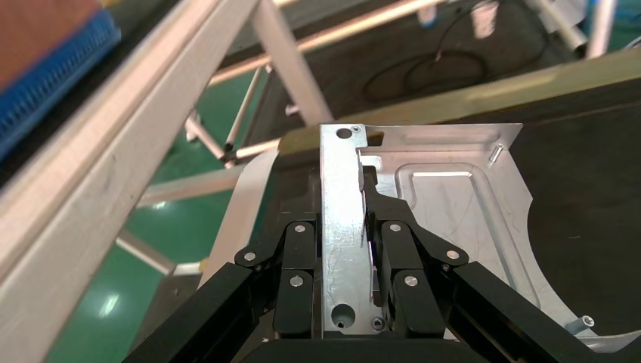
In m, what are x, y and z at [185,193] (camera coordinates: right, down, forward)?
(-0.279, 0.016, 0.674)

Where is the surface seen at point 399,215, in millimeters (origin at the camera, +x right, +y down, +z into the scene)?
(30, 12, 128)

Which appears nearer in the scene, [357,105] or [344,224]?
[344,224]

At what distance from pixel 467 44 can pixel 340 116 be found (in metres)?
0.491

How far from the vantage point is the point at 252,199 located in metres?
0.398

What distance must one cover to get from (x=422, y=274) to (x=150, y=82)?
7.08 inches

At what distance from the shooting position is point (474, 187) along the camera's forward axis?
0.637 feet

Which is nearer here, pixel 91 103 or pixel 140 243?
pixel 91 103

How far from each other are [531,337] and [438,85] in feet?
3.464

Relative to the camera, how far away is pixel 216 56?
25.3cm

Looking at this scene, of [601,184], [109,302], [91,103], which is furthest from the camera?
[109,302]

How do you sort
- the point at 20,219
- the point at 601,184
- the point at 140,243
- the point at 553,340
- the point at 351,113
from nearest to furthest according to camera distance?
1. the point at 553,340
2. the point at 20,219
3. the point at 601,184
4. the point at 140,243
5. the point at 351,113

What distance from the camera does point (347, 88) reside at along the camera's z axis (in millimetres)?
1206

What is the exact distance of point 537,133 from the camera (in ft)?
0.908

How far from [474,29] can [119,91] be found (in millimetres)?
1253

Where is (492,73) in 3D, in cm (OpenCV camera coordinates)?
(50.5, -33.0, 96.3)

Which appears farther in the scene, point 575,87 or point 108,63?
point 575,87

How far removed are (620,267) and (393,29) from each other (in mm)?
1352

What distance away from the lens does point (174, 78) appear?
207 mm

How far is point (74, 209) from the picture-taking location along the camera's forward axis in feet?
0.457

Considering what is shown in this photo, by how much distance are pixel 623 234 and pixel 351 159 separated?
18.6 centimetres

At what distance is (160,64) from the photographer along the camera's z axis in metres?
0.197

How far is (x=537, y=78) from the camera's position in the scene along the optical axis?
317 mm
